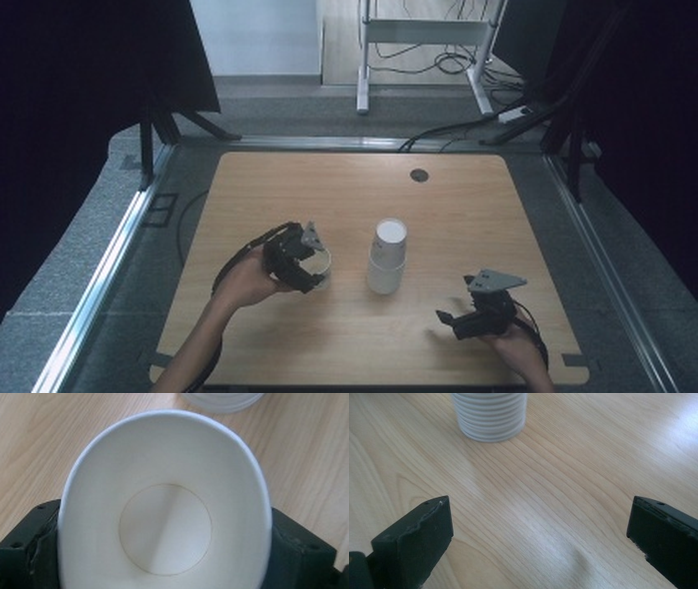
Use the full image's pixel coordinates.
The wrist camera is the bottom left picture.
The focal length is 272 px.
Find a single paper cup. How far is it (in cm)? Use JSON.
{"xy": [163, 536], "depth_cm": 13.8}
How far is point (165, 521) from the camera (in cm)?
13.8
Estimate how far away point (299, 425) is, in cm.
19.1
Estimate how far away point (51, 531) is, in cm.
8.2
